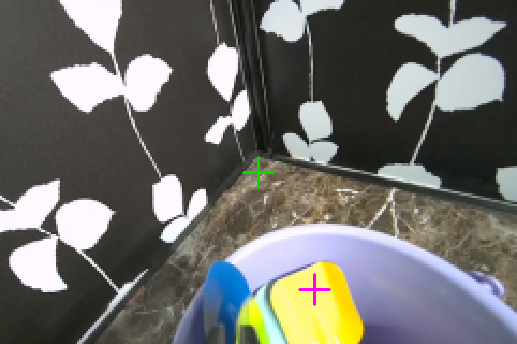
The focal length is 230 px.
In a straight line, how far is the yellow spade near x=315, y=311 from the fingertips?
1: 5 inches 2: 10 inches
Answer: 1
